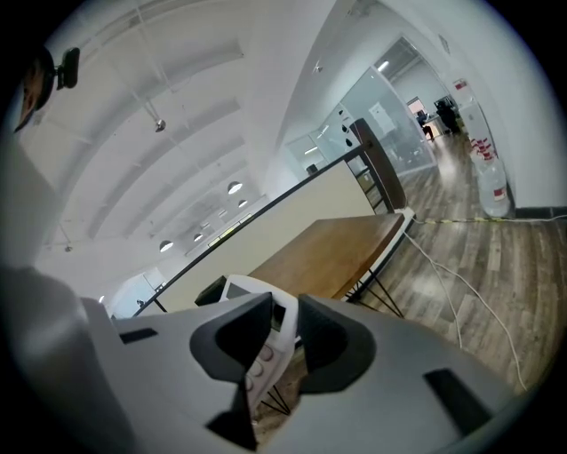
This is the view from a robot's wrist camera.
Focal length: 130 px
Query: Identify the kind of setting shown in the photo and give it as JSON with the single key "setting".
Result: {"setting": "indoor office space"}
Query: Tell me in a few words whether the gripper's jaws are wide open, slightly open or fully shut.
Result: Slightly open
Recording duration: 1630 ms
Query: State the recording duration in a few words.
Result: 1630 ms
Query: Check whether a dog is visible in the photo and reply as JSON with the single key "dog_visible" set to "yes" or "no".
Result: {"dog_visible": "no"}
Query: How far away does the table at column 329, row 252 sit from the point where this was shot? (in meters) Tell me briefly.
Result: About 0.456 m from the camera.
